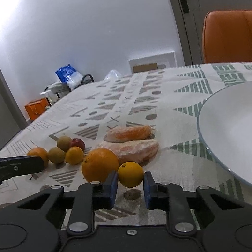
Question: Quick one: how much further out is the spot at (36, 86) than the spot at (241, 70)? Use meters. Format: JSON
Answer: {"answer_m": 1.922}

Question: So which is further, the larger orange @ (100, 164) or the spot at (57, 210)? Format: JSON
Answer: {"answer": "larger orange @ (100, 164)"}

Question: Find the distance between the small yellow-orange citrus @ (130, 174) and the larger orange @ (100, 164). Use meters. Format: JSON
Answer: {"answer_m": 0.057}

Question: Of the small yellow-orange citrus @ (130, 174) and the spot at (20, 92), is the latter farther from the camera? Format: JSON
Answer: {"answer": true}

